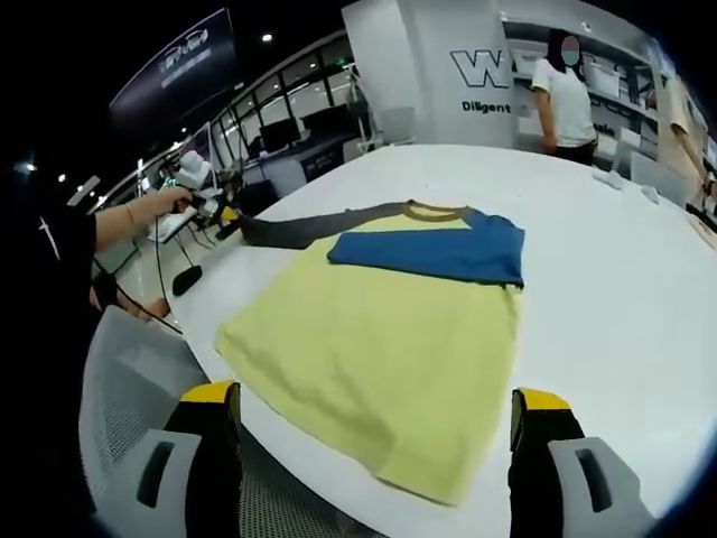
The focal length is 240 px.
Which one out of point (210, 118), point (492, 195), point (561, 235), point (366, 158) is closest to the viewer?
point (561, 235)

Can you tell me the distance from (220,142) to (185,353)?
653.4cm

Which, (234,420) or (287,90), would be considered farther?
(287,90)

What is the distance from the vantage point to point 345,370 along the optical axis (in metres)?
0.221

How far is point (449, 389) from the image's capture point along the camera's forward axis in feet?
0.602

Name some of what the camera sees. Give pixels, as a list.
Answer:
- white table [629,258]

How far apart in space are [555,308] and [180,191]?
0.647 meters

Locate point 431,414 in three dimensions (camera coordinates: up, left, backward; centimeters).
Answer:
(-11.1, -5.0, -17.0)

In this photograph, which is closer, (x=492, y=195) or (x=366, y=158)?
(x=492, y=195)

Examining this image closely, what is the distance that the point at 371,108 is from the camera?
2071 mm

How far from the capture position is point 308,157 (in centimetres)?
201.7

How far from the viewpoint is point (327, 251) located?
392 millimetres

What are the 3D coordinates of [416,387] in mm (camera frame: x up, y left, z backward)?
(-95, -39, -193)

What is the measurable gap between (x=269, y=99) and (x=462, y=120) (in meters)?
3.682

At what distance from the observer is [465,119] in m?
1.980

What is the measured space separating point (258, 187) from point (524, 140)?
2694 mm

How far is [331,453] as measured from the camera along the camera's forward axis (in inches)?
6.33

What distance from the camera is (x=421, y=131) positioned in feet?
6.697
